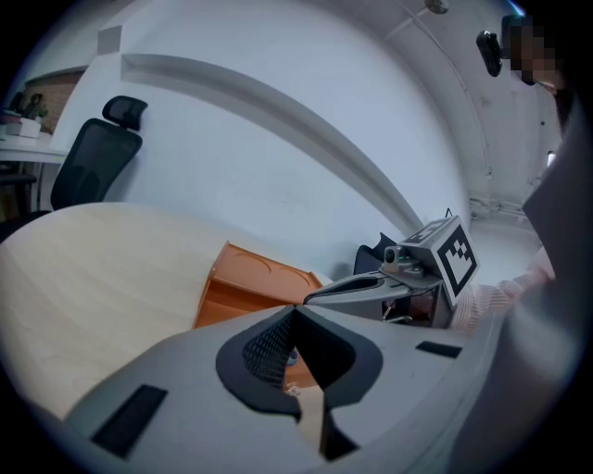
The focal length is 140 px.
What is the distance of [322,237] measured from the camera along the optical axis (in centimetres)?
92.2

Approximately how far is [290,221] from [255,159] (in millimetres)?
404

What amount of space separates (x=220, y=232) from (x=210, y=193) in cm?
25.7

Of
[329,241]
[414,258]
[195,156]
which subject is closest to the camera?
[414,258]

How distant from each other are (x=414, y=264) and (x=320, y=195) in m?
0.775

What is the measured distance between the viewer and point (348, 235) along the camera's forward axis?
981mm

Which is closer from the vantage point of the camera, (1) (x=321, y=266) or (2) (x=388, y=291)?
(2) (x=388, y=291)

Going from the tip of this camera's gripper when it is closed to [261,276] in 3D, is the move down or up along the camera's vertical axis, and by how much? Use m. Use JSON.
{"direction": "down", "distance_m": 0.026}

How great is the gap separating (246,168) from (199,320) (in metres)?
0.723

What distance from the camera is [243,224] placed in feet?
2.475

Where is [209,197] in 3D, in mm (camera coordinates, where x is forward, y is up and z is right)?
(666, 200, -455)

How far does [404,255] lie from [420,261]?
0.027m

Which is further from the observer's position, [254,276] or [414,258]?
[254,276]

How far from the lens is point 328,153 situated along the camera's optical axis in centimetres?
78.7

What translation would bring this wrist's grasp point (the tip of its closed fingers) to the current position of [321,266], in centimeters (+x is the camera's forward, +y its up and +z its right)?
(86.5, -17.0, 17.7)

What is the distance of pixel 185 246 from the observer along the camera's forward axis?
0.333 meters

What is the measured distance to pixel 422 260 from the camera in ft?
0.373

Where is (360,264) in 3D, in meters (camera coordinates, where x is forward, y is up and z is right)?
(0.816, -0.184, 0.411)

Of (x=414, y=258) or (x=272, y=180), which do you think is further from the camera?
(x=272, y=180)

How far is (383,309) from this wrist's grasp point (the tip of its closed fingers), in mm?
75

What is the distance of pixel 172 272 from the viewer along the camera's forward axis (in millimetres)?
224

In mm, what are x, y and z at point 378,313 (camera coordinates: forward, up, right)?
(109, -73, 78)

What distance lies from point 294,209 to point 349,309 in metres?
0.738

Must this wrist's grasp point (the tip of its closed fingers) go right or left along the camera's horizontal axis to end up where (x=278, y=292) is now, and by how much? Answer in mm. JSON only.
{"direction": "left", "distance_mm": 38}

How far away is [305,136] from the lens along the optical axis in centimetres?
72.2

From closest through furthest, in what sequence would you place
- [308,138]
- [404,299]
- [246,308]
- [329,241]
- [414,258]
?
[404,299], [414,258], [246,308], [308,138], [329,241]

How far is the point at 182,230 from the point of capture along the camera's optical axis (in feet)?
1.319
